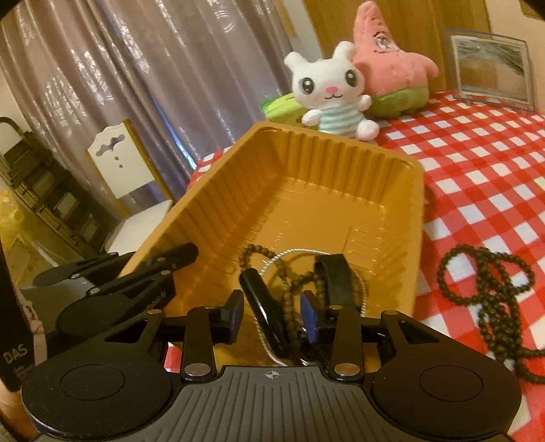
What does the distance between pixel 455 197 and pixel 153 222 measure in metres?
1.254

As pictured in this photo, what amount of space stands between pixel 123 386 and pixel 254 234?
0.247 m

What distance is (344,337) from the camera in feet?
0.235

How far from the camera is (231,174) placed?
27.2 cm

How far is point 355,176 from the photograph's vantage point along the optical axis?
28.4 cm

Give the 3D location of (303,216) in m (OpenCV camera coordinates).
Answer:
(0.036, -0.021, 0.296)

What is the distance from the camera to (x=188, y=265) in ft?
0.803

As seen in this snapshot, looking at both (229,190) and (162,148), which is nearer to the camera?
(229,190)

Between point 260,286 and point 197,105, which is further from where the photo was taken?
point 197,105

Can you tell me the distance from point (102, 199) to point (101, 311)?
1961mm

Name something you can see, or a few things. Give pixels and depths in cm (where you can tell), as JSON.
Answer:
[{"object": "long dark bead string", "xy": [491, 292]}, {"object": "silver chain", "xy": [290, 255]}, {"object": "brown beads", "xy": [259, 250], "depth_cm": 26.2}, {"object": "tabletop", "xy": [476, 163], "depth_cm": 27.1}, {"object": "black strap", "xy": [336, 279], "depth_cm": 20.2}, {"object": "white plush bunny", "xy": [329, 91], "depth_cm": 34.5}]

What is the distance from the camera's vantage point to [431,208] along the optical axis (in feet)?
0.853

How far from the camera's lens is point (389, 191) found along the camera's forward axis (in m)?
0.272

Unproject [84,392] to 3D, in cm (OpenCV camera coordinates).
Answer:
(-4.4, 3.7, 3.8)

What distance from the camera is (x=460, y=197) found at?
25.0cm

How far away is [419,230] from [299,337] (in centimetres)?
12.9

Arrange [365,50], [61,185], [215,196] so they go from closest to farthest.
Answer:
[215,196] → [365,50] → [61,185]

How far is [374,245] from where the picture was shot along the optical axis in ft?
0.841
